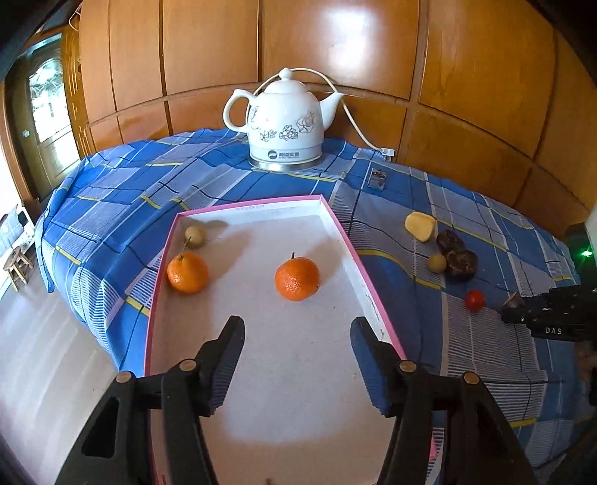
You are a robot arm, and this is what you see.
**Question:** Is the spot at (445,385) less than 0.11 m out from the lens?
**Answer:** Yes

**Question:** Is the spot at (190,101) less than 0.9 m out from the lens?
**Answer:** Yes

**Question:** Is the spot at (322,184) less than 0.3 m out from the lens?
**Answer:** No

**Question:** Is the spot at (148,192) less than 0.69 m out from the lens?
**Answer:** Yes

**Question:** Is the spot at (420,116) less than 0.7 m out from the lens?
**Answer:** Yes

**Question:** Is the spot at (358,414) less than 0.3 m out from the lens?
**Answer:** Yes

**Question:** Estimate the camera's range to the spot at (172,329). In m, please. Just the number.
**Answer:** 0.180

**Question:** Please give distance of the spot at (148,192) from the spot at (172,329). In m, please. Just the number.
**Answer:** 0.275

